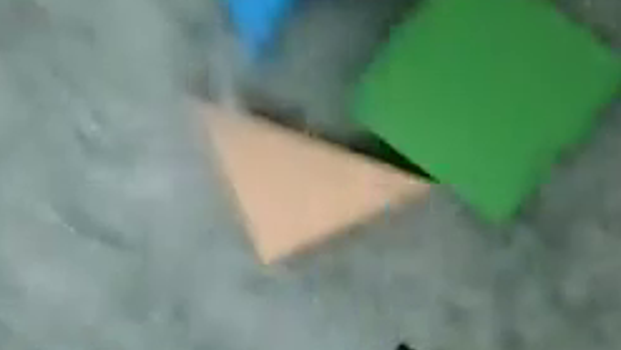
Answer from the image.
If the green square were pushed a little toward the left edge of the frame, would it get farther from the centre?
no
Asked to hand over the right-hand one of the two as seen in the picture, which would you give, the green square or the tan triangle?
the green square
